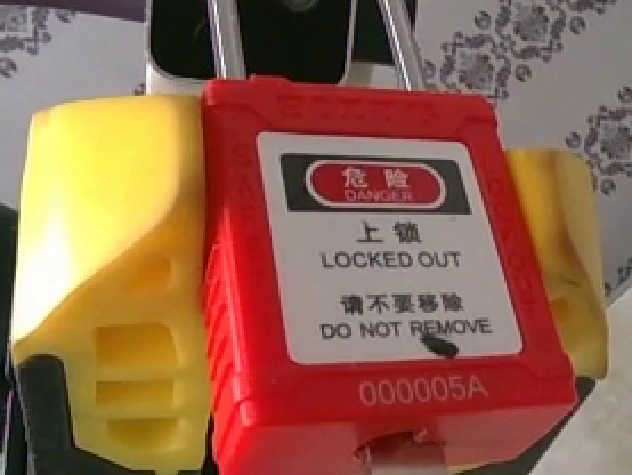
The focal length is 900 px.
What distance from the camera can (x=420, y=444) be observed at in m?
0.10

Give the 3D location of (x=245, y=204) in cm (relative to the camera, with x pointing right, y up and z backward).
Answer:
(-0.8, 0.4, -10.3)

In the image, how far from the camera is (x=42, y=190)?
12.0 cm

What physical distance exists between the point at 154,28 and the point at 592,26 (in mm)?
632

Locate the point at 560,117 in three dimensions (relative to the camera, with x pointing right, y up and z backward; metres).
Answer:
(0.211, 0.103, -0.764)

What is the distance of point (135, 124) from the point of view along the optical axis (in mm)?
111

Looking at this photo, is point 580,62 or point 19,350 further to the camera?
point 580,62

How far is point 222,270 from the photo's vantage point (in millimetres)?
101

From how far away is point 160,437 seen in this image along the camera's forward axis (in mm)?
140

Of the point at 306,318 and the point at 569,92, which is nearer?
the point at 306,318

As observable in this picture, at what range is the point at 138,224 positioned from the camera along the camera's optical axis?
106 millimetres

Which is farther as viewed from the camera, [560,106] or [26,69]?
[560,106]

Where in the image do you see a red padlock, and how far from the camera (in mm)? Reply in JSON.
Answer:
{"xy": [354, 270], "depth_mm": 100}

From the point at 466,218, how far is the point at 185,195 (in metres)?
0.03

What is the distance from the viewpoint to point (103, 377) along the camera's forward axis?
0.406ft

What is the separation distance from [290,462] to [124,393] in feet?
0.13

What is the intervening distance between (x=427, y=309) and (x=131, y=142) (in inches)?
1.60

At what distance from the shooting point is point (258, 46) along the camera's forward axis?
193 mm
